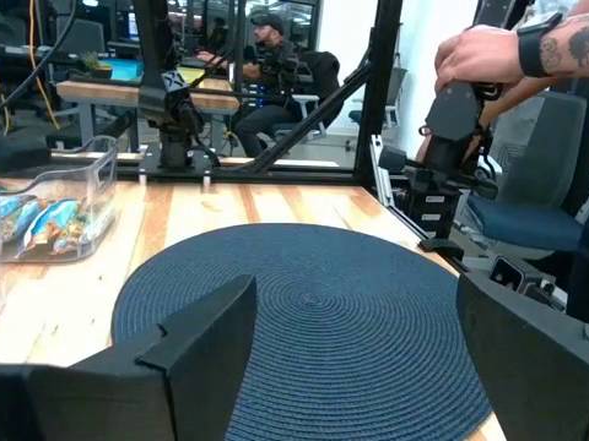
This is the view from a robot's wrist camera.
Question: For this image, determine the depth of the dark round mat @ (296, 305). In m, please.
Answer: approximately 0.403 m

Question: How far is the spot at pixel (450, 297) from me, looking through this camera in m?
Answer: approximately 0.437 m

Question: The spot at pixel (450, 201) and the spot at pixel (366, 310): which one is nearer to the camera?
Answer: the spot at pixel (366, 310)

